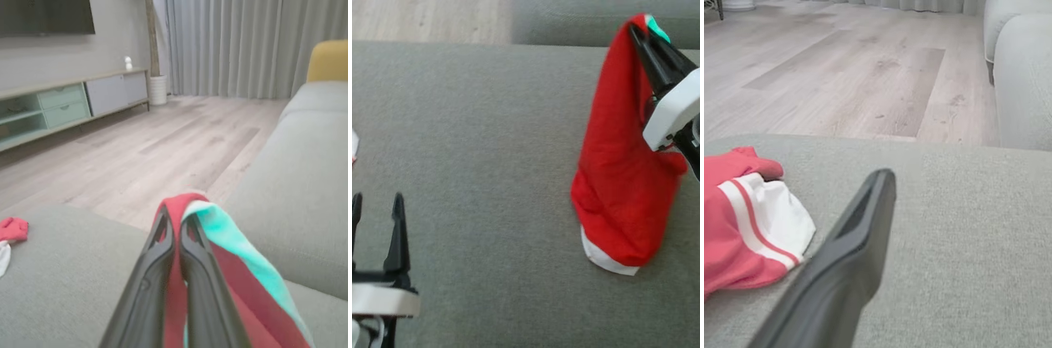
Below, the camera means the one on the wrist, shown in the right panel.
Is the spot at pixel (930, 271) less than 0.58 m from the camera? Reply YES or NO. YES
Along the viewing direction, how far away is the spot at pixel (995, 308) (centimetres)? Roughly 24.2 cm
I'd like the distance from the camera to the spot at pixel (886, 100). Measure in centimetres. Roughly 161.6 cm
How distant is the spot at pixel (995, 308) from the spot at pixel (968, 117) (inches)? Roughly 50.2 in
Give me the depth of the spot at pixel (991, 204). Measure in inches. Roughly 13.1 in
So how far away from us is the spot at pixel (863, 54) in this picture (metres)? Roughly 2.185 m
